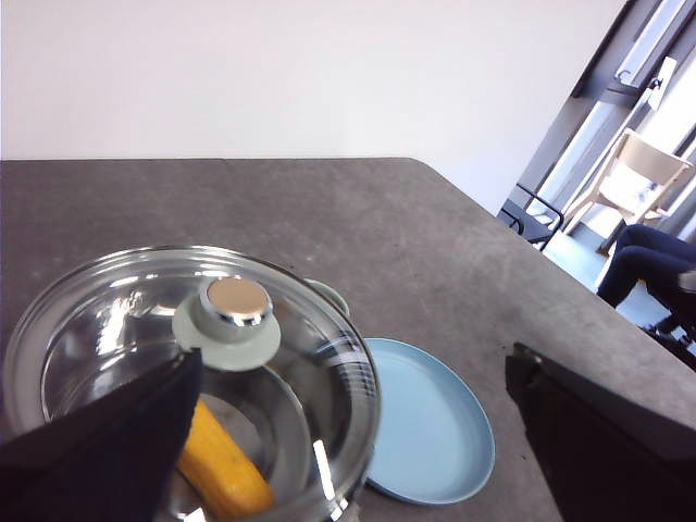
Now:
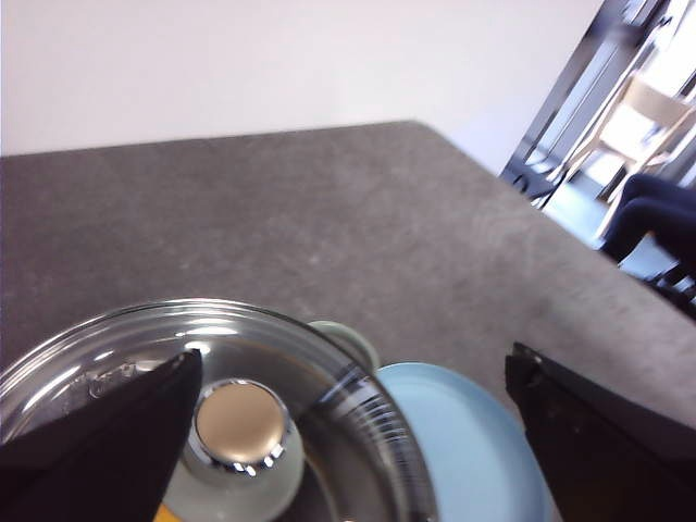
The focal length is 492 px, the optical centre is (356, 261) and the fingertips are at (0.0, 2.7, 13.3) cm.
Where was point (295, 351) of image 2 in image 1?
[281, 295]
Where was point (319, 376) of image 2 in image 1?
[298, 315]
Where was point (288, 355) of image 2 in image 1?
[275, 297]
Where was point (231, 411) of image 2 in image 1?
[232, 293]
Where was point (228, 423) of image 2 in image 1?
[229, 299]
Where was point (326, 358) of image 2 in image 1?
[308, 302]
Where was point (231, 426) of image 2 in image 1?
[231, 301]
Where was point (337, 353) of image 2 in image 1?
[316, 299]
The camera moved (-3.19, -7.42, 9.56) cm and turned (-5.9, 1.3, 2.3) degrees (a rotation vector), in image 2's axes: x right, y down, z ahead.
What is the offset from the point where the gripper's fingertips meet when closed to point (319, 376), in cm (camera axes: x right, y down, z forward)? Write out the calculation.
In image 1: (298, 315)
Lens distortion: small
Without the rotation = (298, 315) rotated by (5.9, -1.3, -2.3) degrees = (288, 267)
Shift in y = 267 − 376 = -109 px
Pixels from centre = 267 − 261 = 6 px
Depth = (focal length × move down − pixels from centre × move ahead) / shift = (492 × (-7.42) − 6 × 9.56) / (-109) = (-3650.64 − 57.36) / (-109) = -3708 / (-109) = 34.0 cm
Right of the camera = (x − centre x) × depth / focal length = (319 − 356) × 34.0 / 492 = -2.6 cm
Down from the camera = (y − centre y) × depth / focal length = (376 − 261) × 34.0 / 492 = 7.9 cm
From the fingertips = (right, down, depth) − fingertips = (-2.6, 7.9, 34.0) − (0.0, 2.7, 13.3) = (-2.6, 5.2, 20.7) cm
Between the fingers? no
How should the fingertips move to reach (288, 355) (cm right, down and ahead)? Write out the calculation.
In image 1: (275, 297)
Lens distortion: small
Without the rotation = (275, 297) rotated by (5.9, -1.3, -2.3) degrees = (264, 250)
Shift in y = 250 − 355 = -105 px
Pixels from centre = 250 − 261 = -11 px
Depth = (focal length × move down − pixels from centre × move ahead) / shift = (492 × (-7.42) − (-11) × 9.56) / (-105) = (-3650.64 − (-105.16)) / (-105) = -3545.48 / (-105) = 33.8 cm
Right of the camera = (x − centre x) × depth / focal length = (288 − 356) × 33.8 / 492 = -4.7 cm
Down from the camera = (y − centre y) × depth / focal length = (355 − 261) × 33.8 / 492 = 6.5 cm
From the fingertips = (right, down, depth) − fingertips = (-4.7, 6.5, 33.8) − (0.0, 2.7, 13.3) = (-4.7, 3.8, 20.5) cm
Between the fingers? no
